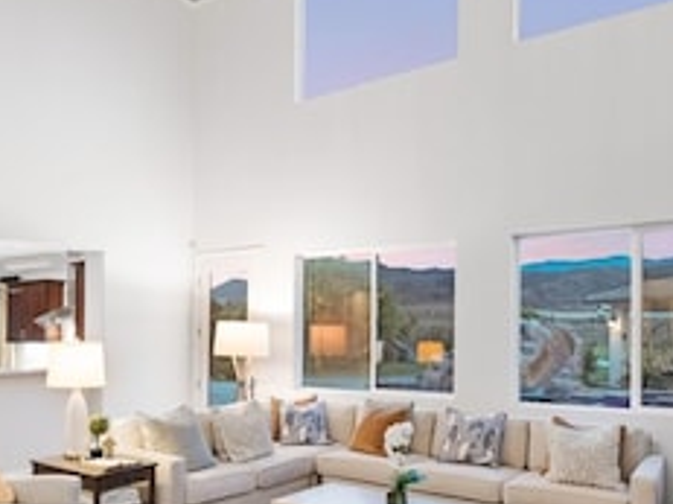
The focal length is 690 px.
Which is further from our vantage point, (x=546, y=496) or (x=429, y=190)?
(x=429, y=190)

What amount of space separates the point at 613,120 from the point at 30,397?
17.1ft

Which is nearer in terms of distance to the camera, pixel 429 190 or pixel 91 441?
pixel 91 441

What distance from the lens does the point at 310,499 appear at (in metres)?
3.99

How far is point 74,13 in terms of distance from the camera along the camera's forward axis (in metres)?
6.41

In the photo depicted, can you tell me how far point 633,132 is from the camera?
5446 mm

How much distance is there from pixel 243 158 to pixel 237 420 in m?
3.11

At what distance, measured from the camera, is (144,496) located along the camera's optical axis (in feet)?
13.5

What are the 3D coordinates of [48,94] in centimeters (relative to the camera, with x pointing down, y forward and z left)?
(-136, 607, 262)

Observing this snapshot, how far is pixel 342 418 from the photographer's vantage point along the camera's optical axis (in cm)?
591

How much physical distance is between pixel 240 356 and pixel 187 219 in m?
1.74

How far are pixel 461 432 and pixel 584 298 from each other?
1.35 meters

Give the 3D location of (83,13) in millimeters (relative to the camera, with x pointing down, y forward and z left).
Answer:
(-2174, 6500, 2427)

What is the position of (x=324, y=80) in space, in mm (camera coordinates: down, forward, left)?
(-1580, 7022, 206)

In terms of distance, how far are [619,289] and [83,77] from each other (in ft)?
16.1

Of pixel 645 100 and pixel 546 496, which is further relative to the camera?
pixel 645 100

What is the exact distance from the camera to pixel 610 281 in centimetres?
545

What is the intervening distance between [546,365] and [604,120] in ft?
5.97

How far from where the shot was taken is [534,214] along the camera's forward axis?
18.6 ft

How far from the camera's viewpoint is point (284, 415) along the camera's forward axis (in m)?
5.96

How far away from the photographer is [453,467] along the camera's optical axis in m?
4.91
